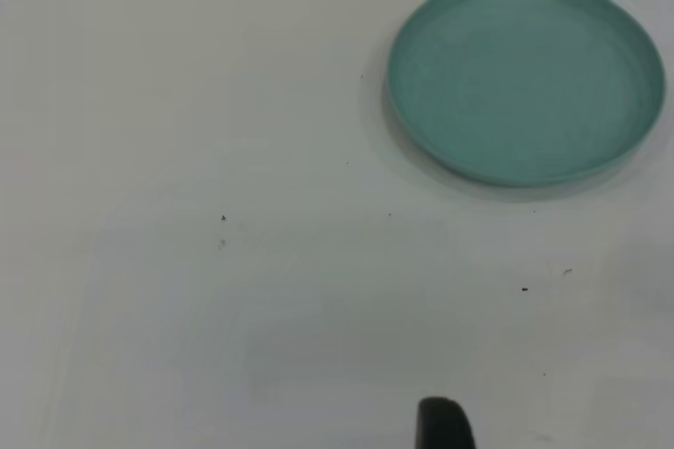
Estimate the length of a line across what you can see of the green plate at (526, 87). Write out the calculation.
True size ≈ 20.1 cm
Edges: (388, 93), (664, 93)
Size in pixels = 664 - 388 = 276 px
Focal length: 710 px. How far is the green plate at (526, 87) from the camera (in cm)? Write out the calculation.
Distance from the camera = focal length * true size / size in pixels = 710 * 20.1 / 276 = 51.7 cm
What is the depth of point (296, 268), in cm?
49.1
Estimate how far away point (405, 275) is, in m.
0.48
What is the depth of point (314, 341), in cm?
46.6
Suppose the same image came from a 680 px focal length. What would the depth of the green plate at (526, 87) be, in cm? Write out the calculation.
Distance from the camera = focal length * true size / size in pixels = 680 * 20.1 / 276 = 49.5 cm
